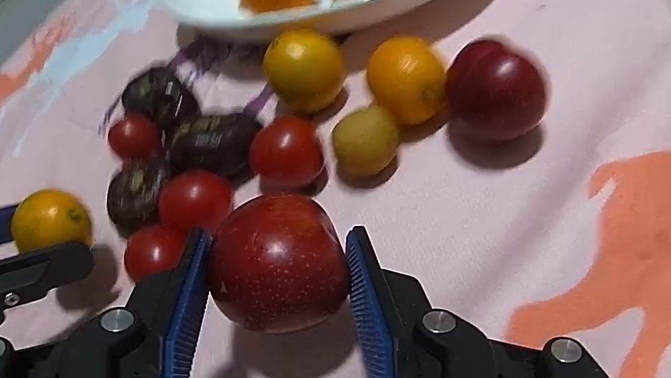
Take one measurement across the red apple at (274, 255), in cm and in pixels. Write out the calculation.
Real size ≈ 3.7 cm
Edges: (264, 194), (287, 332)
Size in the image = sqrt((287 - 264)^2 + (332 - 194)^2) = 140 px
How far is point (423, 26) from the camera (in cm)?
22.8
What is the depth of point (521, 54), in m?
0.140
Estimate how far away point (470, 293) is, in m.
0.122
